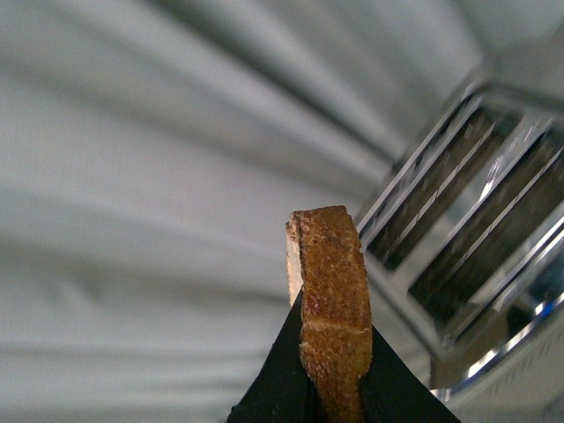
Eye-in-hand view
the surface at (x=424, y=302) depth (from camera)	22.8 cm
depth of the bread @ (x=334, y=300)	7.3 cm
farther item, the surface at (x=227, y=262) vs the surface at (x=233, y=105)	the surface at (x=227, y=262)
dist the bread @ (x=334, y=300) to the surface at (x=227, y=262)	38.4 cm
